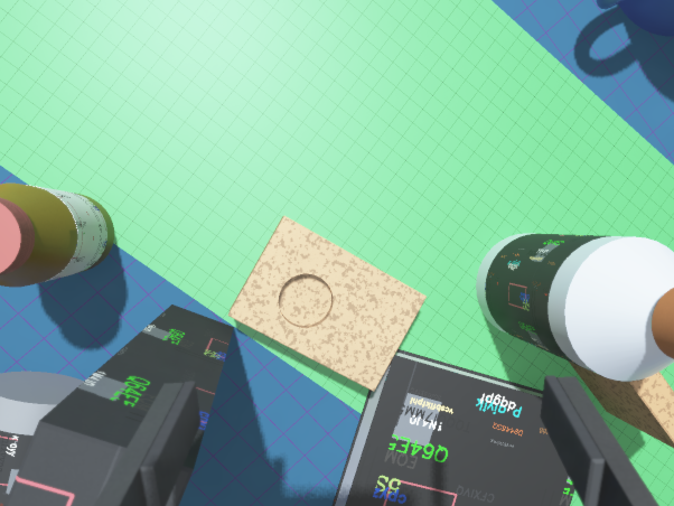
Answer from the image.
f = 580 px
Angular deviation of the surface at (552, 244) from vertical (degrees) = 0
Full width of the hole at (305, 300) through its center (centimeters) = 2.9
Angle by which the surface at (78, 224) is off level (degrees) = 90
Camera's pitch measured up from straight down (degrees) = 8
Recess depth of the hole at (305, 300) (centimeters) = 0.7
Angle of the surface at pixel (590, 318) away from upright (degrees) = 32
